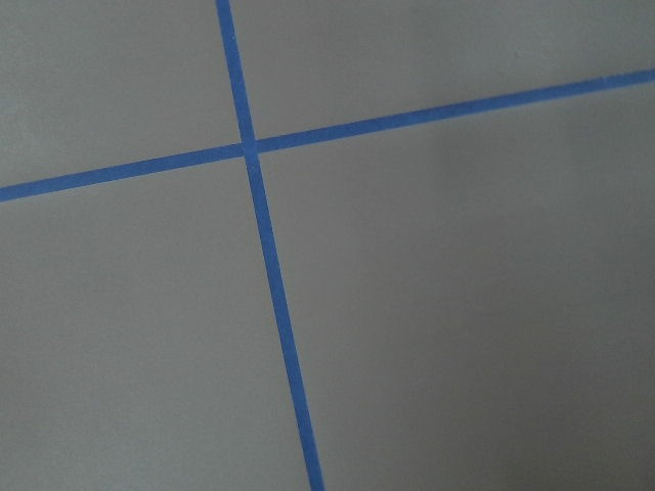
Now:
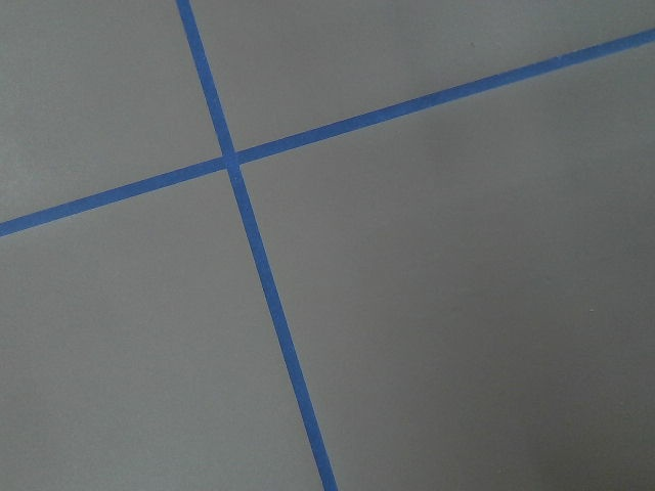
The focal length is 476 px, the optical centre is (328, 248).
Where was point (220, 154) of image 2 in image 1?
[239, 141]
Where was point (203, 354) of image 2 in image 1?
[200, 347]
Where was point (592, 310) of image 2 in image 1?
[606, 342]
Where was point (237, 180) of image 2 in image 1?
[254, 169]
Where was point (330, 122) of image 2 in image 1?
[357, 119]
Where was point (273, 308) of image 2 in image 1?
[278, 307]
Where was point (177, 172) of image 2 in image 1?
[192, 154]
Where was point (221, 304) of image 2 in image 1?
[224, 297]
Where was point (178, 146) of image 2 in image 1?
[196, 127]
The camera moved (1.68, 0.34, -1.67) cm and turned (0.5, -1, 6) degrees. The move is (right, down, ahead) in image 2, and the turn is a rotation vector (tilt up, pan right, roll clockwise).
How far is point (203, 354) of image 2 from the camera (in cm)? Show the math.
Same point in image 1: (200, 347)
Lens distortion: small
Without the rotation = (200, 347) rotated by (-0.5, 1, -6) degrees = (220, 363)
Shift in x = 220 - 203 = 17 px
Pixels from centre = 220 - 328 = -108 px
Depth = (focal length * move right - pixels from centre * move ahead) / shift = (476 * 1.68 - (-108) * (-1.67)) / 17 = (799.68 - 180.36) / 17 = 619.32 / 17 = 36.4 cm
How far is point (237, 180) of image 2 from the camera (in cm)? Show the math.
Same point in image 1: (254, 169)
Lens distortion: small
Without the rotation = (254, 169) rotated by (-0.5, 1, -6) degrees = (255, 181)
Shift in x = 255 - 237 = 18 px
Pixels from centre = 255 - 328 = -73 px
Depth = (focal length * move right - pixels from centre * move ahead) / shift = (476 * 1.68 - (-73) * (-1.67)) / 18 = (799.68 - 121.91) / 18 = 677.77 / 18 = 37.7 cm
